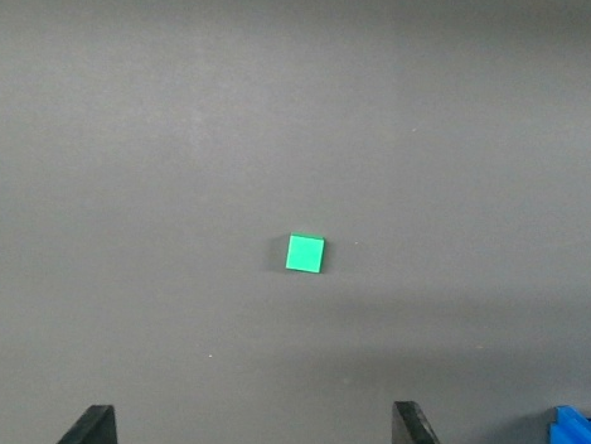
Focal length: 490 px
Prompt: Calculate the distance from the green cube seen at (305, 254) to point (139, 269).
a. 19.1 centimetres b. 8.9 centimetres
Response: a.

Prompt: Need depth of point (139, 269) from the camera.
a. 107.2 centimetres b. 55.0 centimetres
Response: b.

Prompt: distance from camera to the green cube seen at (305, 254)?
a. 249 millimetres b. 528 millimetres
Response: b.

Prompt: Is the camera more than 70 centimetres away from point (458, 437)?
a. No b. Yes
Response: a.

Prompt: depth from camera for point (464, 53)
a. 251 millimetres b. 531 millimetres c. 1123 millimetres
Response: b.

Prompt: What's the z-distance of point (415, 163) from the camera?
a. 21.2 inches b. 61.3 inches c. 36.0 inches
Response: a.

